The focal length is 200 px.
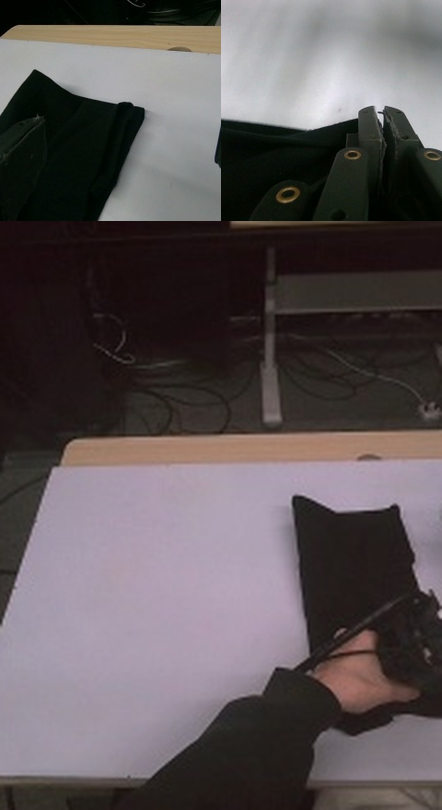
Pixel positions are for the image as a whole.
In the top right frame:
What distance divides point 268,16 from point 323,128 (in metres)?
0.115

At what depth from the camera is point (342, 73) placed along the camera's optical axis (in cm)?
14.9

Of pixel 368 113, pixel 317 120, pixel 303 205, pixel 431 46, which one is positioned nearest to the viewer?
pixel 303 205

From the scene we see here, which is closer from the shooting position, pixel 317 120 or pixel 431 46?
pixel 317 120

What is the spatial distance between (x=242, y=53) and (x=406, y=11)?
143 mm

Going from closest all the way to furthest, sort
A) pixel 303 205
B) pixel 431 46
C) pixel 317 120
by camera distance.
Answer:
pixel 303 205 → pixel 317 120 → pixel 431 46

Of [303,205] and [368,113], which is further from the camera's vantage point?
[368,113]

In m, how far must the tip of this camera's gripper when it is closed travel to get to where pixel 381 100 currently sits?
0.034

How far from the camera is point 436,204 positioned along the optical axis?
0.052 meters

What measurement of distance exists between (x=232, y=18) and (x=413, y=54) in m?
0.147

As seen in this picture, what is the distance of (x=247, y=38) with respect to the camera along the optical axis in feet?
0.532

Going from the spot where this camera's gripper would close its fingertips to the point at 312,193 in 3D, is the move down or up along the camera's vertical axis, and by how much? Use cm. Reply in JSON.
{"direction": "down", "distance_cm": 1.7}

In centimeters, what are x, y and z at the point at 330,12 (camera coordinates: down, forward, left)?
(-8.5, 17.4, 0.1)

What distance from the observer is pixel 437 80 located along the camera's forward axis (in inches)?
5.75

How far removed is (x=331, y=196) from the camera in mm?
54

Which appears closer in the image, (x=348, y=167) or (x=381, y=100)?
(x=348, y=167)

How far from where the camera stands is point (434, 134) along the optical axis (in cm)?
12.8

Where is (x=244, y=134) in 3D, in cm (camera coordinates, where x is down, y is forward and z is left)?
(1.1, 10.1, 4.0)

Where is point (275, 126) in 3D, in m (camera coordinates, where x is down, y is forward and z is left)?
(0.010, 0.133, 0.035)

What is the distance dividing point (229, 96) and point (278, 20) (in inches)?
2.87

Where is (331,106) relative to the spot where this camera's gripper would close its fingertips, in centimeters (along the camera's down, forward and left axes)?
(-1.0, 2.8, 2.7)

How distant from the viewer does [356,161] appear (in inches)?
2.72

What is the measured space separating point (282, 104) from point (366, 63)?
69 millimetres

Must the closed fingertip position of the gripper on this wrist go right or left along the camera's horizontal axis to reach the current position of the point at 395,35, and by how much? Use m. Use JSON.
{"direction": "right", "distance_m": 0.028}

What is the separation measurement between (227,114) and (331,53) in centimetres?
8.3

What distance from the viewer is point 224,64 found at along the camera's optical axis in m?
0.153

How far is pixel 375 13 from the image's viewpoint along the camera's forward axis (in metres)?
0.174
